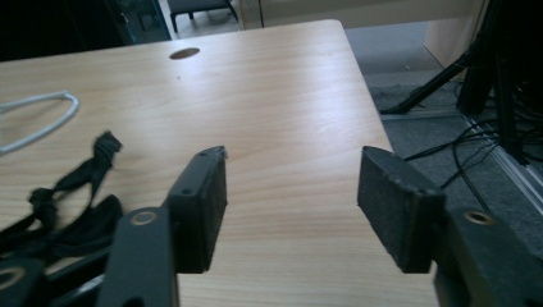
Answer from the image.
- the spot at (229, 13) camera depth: 349.6 centimeters.
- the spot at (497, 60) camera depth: 101.9 centimeters.
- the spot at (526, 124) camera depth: 102.7 centimeters.
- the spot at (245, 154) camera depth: 22.2 centimeters.
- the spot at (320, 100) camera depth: 26.8 centimeters.
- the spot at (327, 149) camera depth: 21.2 centimeters.
